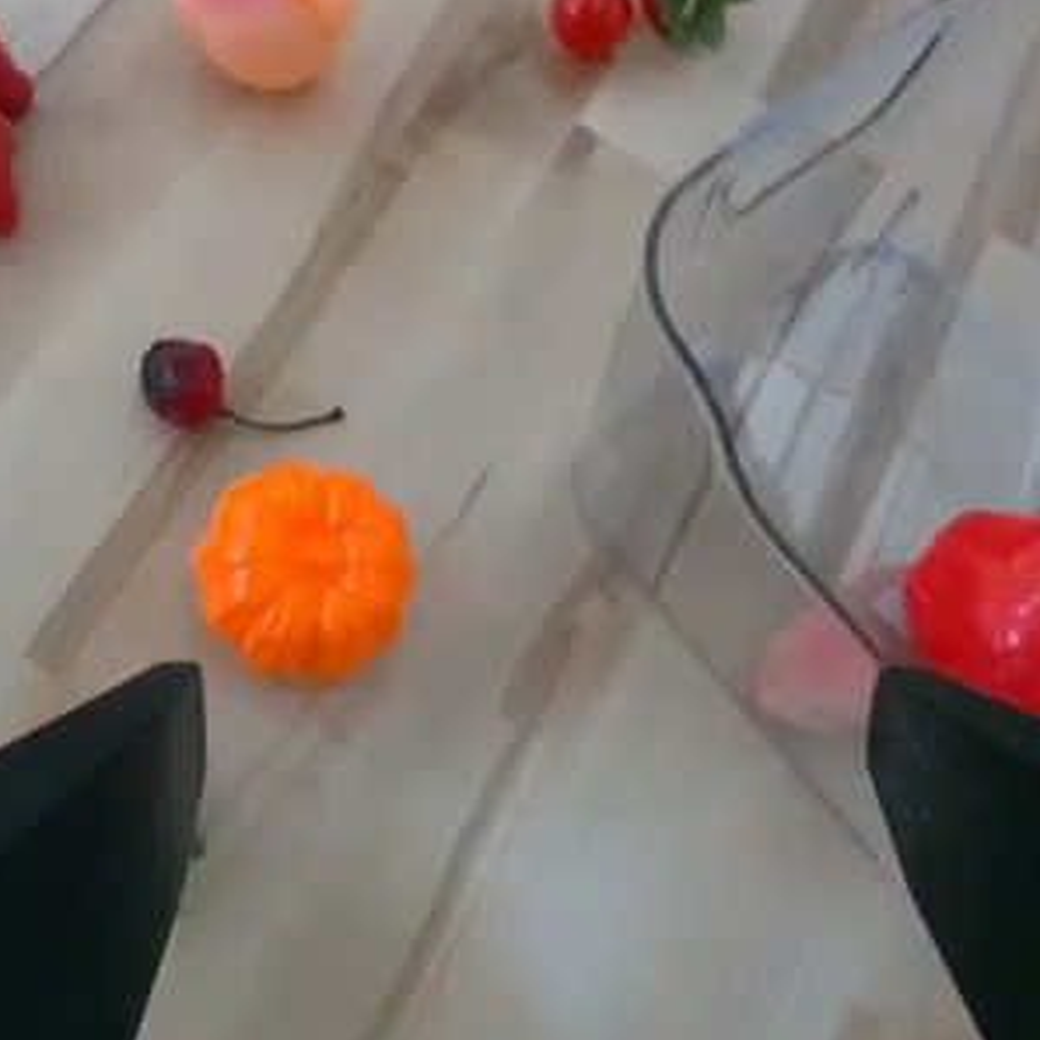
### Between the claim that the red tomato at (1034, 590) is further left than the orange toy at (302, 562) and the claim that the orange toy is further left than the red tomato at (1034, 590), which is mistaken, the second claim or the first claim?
the first claim

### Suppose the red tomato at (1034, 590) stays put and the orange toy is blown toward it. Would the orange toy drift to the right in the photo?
yes

